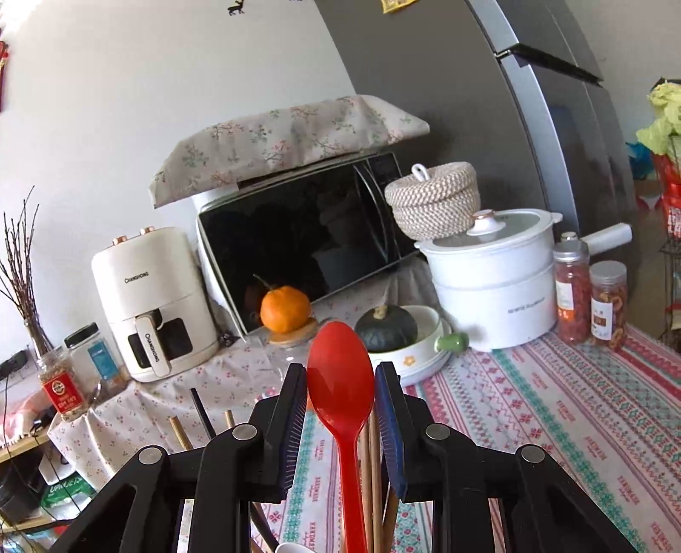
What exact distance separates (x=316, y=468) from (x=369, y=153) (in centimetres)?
61.5

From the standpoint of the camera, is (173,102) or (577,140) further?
(173,102)

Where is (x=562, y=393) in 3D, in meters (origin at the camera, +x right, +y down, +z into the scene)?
(0.282, 0.137, 0.314)

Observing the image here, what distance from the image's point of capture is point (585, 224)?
544 mm

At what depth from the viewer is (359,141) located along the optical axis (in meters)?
0.615

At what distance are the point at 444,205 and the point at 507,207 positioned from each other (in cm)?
31.6

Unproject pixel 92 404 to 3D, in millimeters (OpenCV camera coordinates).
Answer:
(-533, 253, 479)

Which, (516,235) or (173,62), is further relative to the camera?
(173,62)

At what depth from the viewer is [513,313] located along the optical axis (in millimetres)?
413

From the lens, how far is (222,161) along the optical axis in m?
0.496

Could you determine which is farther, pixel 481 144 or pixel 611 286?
pixel 481 144

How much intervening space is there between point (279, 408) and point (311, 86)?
1.088 meters

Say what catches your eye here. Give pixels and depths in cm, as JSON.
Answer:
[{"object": "dark squash", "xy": [387, 331], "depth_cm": 46.3}, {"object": "microwave", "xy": [298, 238], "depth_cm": 60.8}, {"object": "red spoon", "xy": [340, 379], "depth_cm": 11.5}, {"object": "white pot", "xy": [494, 280], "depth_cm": 40.6}]

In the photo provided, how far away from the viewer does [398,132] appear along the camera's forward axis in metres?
0.635

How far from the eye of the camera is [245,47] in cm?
79.4

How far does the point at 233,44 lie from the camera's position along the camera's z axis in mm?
774

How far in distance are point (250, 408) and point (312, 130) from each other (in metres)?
0.593

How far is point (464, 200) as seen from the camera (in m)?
0.474
